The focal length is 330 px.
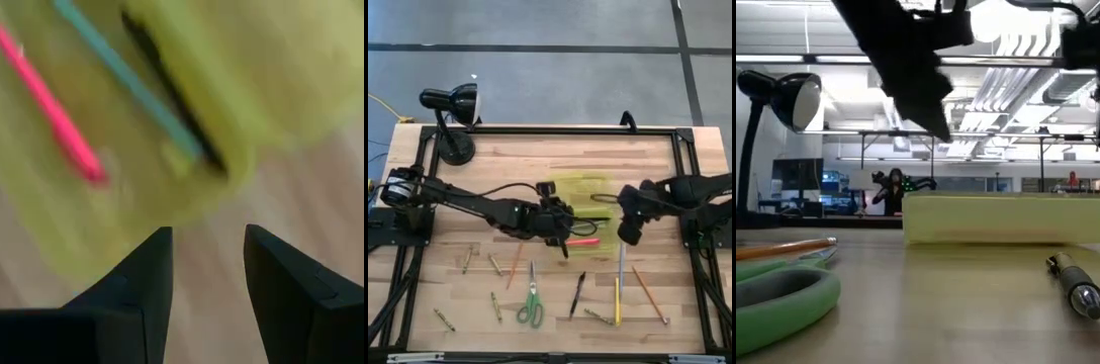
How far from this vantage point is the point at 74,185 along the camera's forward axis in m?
0.231

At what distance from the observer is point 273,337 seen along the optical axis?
0.260 feet

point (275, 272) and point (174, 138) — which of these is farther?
point (174, 138)

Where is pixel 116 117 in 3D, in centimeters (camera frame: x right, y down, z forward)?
(-4.6, -4.6, 23.2)

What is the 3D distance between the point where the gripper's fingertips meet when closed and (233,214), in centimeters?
11.5

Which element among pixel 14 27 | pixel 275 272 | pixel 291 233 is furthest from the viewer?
pixel 14 27

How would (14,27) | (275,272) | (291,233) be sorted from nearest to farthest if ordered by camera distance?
(275,272) < (291,233) < (14,27)

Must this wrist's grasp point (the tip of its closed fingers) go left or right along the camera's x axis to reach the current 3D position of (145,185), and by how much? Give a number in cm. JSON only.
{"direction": "left", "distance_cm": 3.4}

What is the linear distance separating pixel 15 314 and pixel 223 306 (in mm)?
203

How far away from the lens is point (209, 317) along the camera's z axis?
220 mm

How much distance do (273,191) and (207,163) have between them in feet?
0.158

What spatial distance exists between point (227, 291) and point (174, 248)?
46 mm

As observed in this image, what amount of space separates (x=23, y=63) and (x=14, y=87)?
1.9 centimetres

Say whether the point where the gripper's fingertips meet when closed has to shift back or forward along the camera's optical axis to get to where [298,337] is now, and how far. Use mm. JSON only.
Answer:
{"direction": "back", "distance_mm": 44}

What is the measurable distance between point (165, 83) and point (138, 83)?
19mm

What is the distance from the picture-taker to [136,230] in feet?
0.741

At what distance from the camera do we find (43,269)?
0.755ft

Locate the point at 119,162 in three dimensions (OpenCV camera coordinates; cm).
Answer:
(-4.4, -1.4, 23.0)

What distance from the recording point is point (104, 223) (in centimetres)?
22.8

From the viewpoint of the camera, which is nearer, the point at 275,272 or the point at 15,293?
the point at 275,272

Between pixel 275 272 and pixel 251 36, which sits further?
pixel 251 36

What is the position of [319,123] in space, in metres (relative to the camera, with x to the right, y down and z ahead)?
(0.093, -0.039, 0.223)

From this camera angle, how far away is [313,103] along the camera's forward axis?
0.737 ft

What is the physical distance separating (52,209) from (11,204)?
32mm

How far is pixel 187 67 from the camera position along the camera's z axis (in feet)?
0.742

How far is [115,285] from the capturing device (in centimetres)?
6.6

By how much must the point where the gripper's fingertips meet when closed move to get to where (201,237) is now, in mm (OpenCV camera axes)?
(5, 19, 113)
